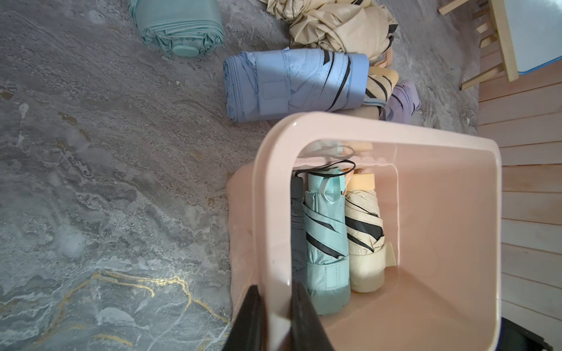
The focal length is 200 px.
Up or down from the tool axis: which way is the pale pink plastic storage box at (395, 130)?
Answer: Up.
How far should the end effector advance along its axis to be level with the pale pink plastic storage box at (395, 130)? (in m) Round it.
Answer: 0.05 m.
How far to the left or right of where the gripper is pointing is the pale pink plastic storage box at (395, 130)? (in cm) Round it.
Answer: 7 cm right.
